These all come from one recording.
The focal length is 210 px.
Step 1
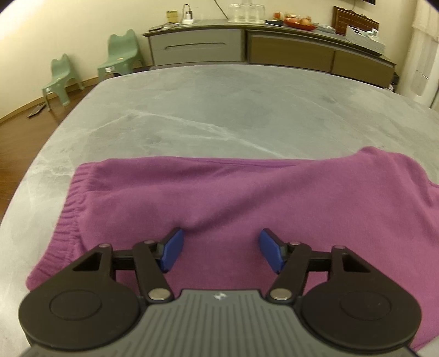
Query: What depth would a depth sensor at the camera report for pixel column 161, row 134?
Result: 0.269 m
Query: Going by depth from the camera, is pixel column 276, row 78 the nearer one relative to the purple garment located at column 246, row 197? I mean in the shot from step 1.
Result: no
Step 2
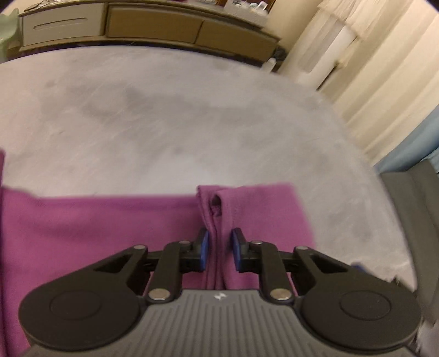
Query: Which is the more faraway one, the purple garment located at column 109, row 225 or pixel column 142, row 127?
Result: pixel column 142, row 127
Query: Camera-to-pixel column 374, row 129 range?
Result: 1.262 m
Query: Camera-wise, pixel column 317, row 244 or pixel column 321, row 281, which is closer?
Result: pixel column 321, row 281
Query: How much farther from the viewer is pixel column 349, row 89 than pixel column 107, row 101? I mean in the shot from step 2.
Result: 1.119 m
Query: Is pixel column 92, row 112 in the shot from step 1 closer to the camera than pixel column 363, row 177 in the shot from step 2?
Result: yes
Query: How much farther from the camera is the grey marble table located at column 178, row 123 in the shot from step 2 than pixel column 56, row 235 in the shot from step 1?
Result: 0.131 m
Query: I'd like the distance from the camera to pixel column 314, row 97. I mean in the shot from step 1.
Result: 0.325 m
